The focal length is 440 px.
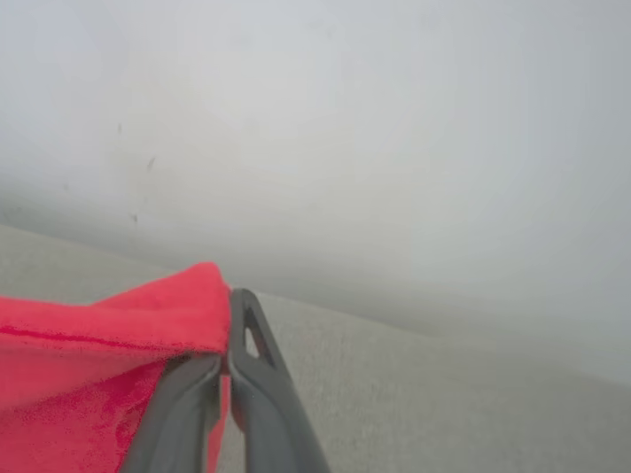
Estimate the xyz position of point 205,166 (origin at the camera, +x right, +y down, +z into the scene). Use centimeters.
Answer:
(-11.5, -7.3, 44.3)

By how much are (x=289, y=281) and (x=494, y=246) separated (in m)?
0.223

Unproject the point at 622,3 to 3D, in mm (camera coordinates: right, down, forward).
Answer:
(190, -146, 304)

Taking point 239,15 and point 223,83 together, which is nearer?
point 239,15

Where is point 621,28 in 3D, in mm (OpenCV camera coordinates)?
(194, -133, 313)

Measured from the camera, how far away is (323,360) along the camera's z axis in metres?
0.310

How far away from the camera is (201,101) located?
39.4cm

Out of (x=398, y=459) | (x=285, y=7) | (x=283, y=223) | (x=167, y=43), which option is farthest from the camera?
(x=283, y=223)

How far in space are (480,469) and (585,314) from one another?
0.271 meters

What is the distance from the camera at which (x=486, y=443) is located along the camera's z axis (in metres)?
0.294

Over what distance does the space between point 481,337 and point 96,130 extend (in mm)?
488

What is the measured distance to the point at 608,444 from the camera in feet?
1.052

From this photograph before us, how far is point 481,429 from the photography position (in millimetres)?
301

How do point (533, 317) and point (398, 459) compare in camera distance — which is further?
point (533, 317)

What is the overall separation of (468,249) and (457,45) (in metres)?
0.196

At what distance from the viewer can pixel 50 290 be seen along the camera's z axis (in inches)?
11.49

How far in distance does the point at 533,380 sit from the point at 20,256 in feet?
1.325

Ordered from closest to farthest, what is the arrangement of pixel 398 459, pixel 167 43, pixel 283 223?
pixel 398 459 → pixel 167 43 → pixel 283 223

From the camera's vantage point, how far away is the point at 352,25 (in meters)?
0.334

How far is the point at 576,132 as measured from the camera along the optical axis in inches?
14.24

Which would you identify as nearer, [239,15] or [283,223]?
[239,15]

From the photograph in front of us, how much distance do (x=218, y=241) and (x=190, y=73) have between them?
0.200 meters

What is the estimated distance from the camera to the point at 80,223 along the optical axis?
0.531 m
